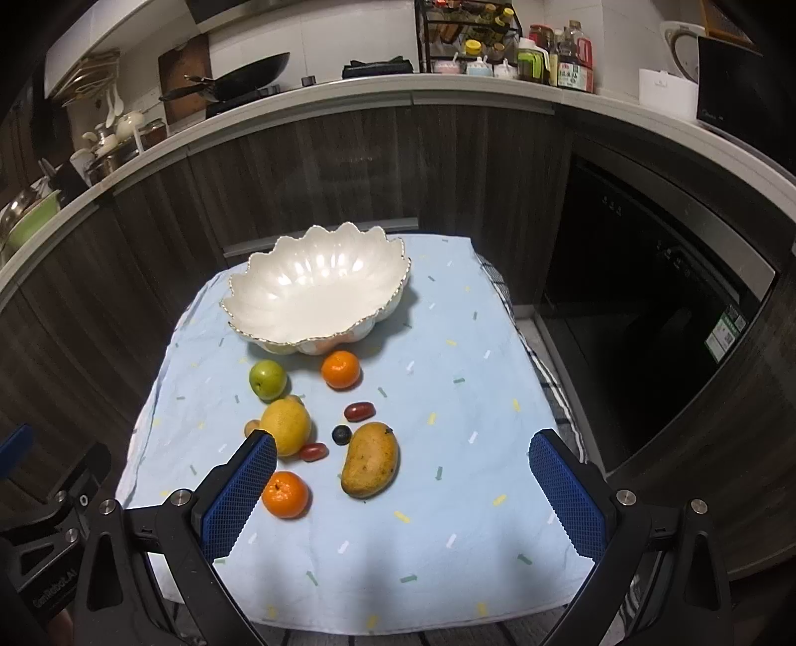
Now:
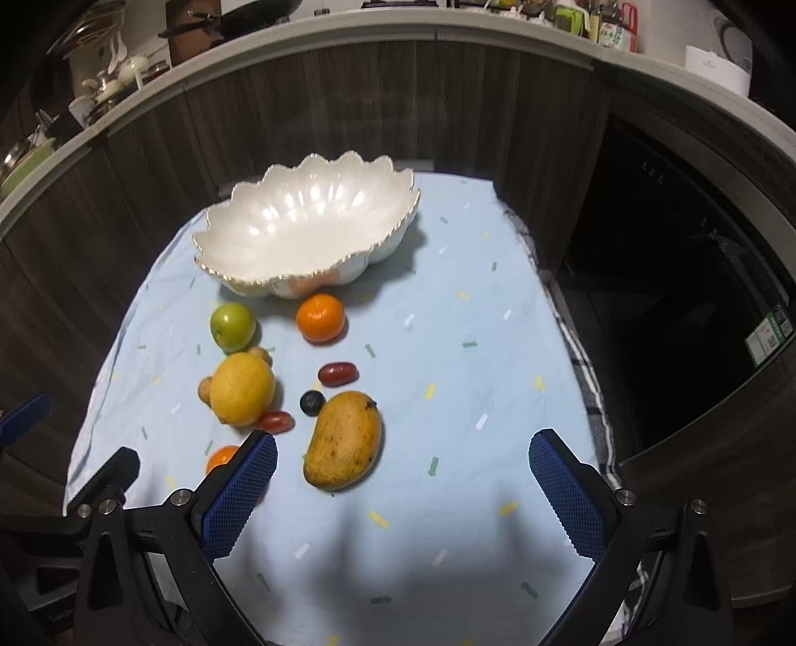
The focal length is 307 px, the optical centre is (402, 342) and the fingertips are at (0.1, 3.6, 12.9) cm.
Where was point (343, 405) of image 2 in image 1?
[368, 432]
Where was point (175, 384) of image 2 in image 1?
[218, 428]
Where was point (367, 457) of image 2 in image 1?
[389, 468]
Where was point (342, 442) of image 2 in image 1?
[371, 459]
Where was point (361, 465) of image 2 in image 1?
[386, 474]
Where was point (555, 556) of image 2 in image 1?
[542, 532]
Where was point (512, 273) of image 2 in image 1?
[490, 319]
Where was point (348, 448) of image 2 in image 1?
[376, 462]
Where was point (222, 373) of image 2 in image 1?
[269, 416]
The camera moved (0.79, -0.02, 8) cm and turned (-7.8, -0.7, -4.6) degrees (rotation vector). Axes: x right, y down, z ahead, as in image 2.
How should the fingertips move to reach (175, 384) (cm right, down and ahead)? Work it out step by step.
Match in image 1: (218, 428)
Lens distortion: too large to triangulate
Depth by eye ≈ 25.3 cm
Right of the camera ≈ -23.6 cm
Down from the camera ≈ 4.4 cm
Offset = (right, down, depth) − fingertips = (-23.6, 4.4, 25.3) − (0.1, 3.6, 12.9) = (-23.7, 0.8, 12.4) cm
Is that point where the fingertips would close? no
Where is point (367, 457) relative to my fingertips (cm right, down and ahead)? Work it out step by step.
Match in image 1: (389, 468)
Lens distortion: too large to triangulate
Depth by eye ≈ 19.5 cm
Right of the camera ≈ -2.4 cm
Down from the camera ≈ 7.7 cm
Offset = (right, down, depth) − fingertips = (-2.4, 7.7, 19.5) − (0.1, 3.6, 12.9) = (-2.5, 4.1, 6.6) cm
Is that point where the fingertips would close? no
